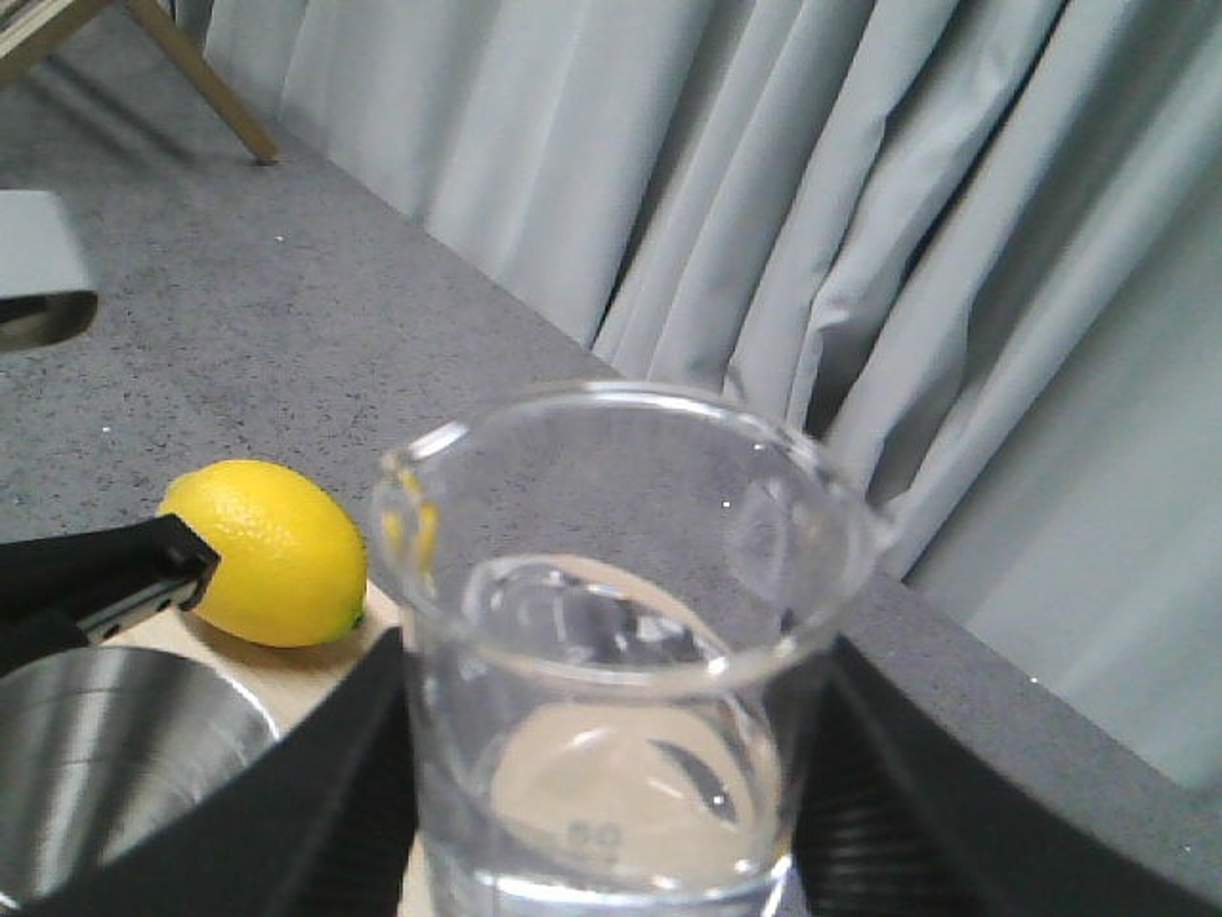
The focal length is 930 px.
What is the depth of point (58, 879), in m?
0.254
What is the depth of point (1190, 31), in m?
0.486
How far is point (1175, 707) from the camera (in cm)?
56.8
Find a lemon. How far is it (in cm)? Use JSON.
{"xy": [287, 587], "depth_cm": 34.6}
